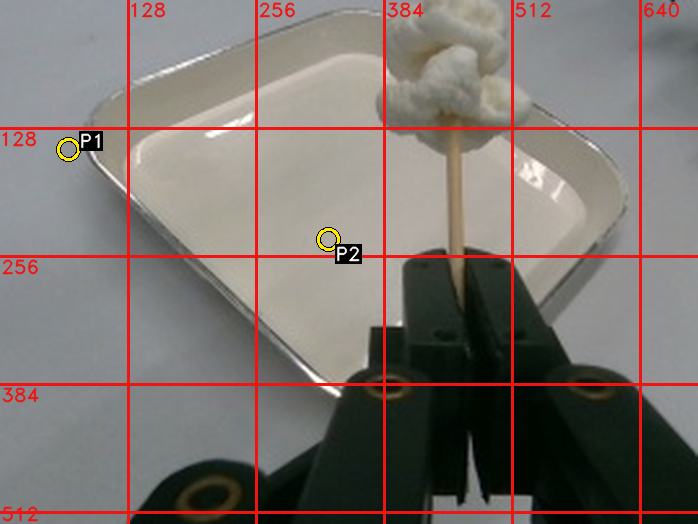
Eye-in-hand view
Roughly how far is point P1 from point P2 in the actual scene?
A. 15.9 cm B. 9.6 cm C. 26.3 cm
B
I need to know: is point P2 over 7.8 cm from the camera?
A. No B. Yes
B
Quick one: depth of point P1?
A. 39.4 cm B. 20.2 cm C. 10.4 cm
B
